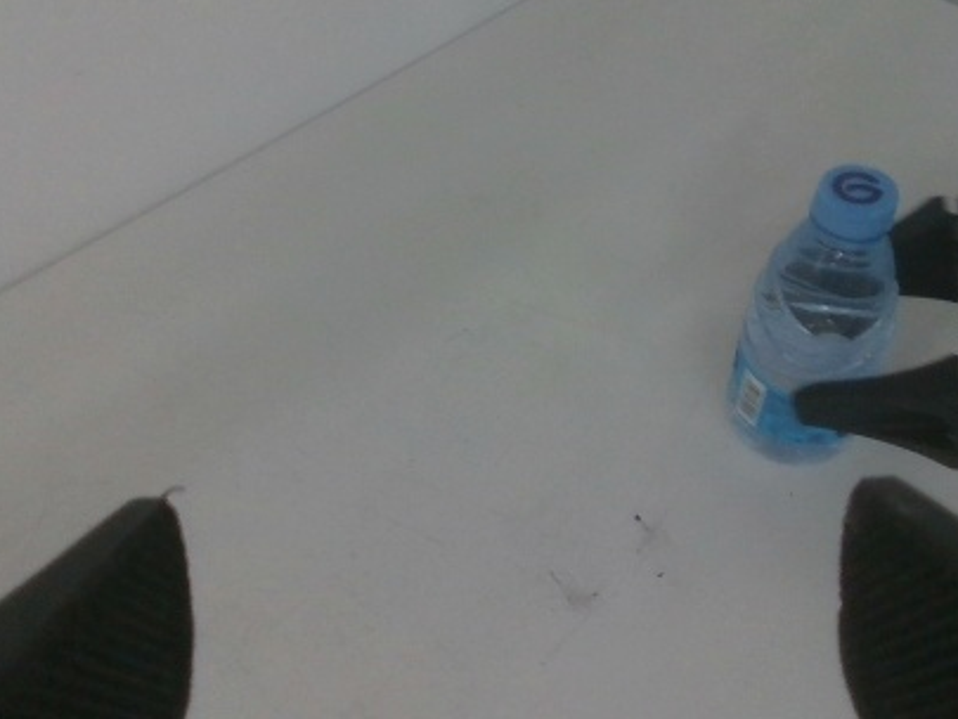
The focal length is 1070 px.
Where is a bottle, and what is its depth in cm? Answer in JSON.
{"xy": [817, 332], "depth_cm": 45.0}
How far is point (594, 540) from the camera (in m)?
0.516
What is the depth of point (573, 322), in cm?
60.4
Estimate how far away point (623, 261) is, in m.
0.631
